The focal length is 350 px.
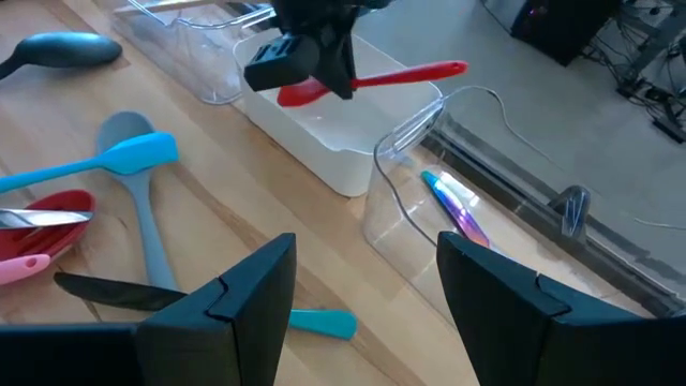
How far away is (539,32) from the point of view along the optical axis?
89.75 inches

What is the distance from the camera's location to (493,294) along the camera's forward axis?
0.249 ft

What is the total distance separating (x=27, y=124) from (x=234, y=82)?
0.22 m

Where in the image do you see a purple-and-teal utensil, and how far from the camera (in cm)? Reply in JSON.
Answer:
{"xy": [452, 202], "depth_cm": 37.8}

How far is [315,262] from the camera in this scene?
12.64 inches

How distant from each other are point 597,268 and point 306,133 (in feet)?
1.08

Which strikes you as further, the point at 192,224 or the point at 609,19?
the point at 609,19

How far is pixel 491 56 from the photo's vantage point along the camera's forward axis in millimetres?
2220

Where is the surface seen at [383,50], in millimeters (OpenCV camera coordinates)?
(250, -821, 2060)

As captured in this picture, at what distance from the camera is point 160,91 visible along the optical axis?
41.1 cm

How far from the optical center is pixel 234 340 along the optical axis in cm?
5.8

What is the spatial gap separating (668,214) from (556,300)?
2.21 metres

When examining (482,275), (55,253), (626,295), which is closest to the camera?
(482,275)

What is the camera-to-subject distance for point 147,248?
0.951 ft

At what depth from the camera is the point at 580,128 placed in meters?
1.94

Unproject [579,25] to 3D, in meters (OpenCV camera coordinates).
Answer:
(1.466, -1.013, 2.126)

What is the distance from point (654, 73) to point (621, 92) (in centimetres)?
33.0

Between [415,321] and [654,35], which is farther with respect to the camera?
[654,35]
